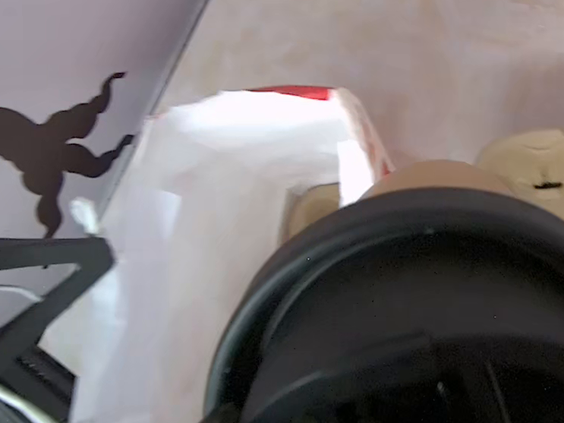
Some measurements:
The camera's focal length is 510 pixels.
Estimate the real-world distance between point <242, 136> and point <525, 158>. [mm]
197

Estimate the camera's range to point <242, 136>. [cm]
34.0

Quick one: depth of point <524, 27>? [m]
0.470

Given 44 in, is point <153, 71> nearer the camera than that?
yes

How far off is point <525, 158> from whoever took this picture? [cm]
34.1

